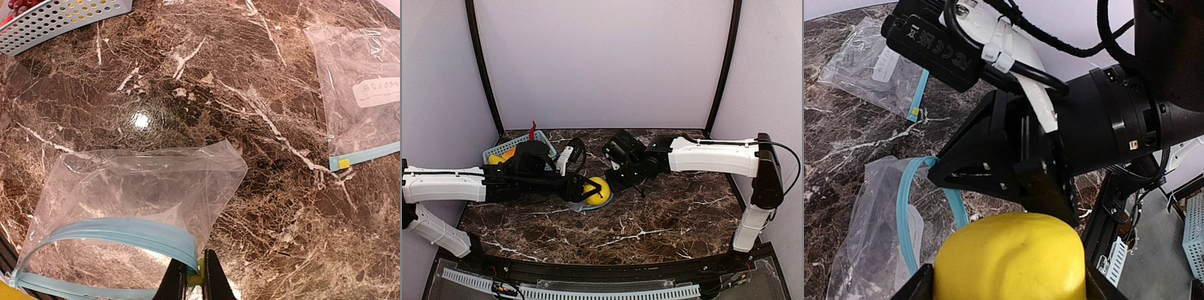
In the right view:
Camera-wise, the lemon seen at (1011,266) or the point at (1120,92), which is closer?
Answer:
Between the point at (1120,92) and the lemon seen at (1011,266), the nearer to the camera turns out to be the lemon seen at (1011,266).
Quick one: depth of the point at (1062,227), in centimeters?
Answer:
The camera is separated from the point at (1062,227) by 8.9 cm.
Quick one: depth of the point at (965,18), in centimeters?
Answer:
The camera is separated from the point at (965,18) by 8.6 cm.
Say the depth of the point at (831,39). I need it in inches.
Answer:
The estimated depth of the point at (831,39) from the camera is 13.6 in.
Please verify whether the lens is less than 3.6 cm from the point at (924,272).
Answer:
no
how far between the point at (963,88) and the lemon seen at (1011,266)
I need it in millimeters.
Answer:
The distance from the point at (963,88) to the lemon seen at (1011,266) is 79 mm.
